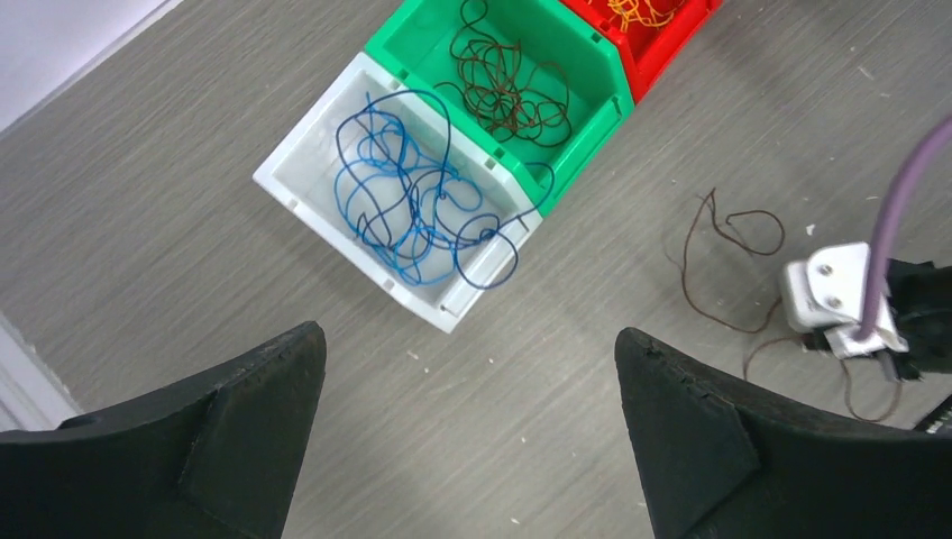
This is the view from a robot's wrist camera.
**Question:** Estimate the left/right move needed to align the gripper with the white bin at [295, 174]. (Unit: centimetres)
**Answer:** 13.4 cm to the left

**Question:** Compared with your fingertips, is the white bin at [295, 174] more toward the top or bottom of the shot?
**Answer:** top

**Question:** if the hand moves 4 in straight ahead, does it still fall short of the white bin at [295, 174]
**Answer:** yes

